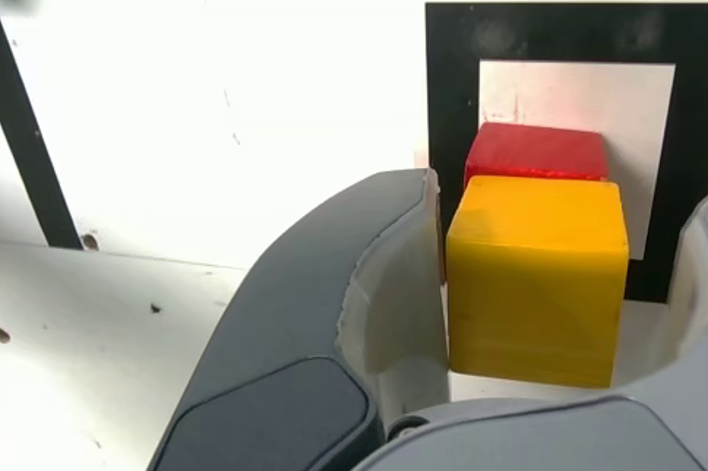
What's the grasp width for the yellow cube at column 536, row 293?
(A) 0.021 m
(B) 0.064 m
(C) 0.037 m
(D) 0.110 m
C
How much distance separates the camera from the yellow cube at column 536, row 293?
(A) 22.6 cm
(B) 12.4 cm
B
